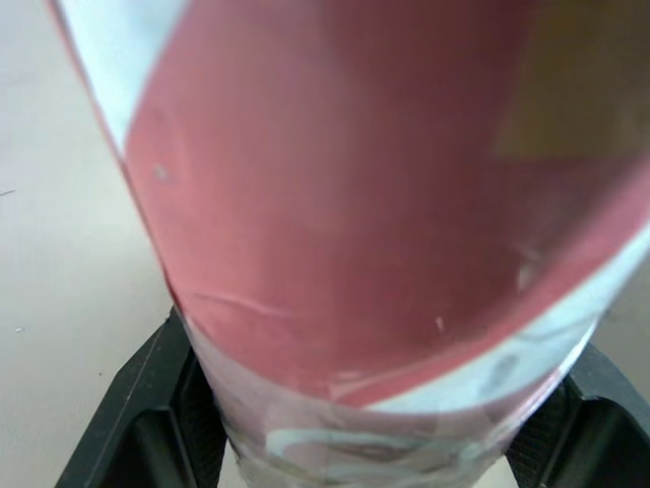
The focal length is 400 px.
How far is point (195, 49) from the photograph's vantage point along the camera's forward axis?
0.208 ft

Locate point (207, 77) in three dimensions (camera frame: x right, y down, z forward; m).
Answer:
(-0.018, -0.026, 0.061)

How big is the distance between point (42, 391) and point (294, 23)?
106mm

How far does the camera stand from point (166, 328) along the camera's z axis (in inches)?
2.58

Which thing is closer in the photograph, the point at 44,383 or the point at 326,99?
the point at 326,99

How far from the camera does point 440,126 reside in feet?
0.20

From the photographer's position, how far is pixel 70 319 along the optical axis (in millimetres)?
106

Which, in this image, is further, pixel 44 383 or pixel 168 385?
pixel 44 383

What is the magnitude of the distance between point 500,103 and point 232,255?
5.4 centimetres

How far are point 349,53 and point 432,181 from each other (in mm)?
22

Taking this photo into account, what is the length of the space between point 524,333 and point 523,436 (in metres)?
0.02

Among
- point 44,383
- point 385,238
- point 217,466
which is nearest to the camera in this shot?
point 385,238

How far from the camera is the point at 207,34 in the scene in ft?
0.21

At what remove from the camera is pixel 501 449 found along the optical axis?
65mm

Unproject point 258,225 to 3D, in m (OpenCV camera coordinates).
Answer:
(-0.009, -0.003, 0.054)

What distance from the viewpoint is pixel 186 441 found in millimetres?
65

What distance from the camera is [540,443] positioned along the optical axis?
0.06 metres

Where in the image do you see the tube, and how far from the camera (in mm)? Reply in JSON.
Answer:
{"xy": [355, 223], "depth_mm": 53}
